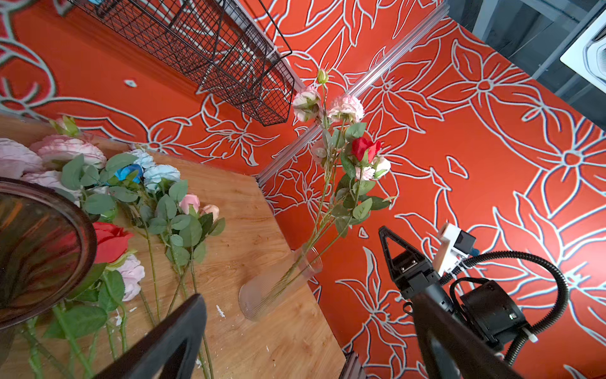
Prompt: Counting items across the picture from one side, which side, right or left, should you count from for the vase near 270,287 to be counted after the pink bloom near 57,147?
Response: left

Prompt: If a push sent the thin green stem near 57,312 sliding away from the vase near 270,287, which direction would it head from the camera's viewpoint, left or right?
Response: left

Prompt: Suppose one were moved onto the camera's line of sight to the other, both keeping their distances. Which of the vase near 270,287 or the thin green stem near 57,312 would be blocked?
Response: the vase

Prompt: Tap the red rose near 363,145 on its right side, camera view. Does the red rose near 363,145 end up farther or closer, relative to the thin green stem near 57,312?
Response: closer

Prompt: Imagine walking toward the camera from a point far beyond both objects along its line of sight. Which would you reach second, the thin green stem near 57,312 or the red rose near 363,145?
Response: the thin green stem

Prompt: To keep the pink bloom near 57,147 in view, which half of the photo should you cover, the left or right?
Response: right

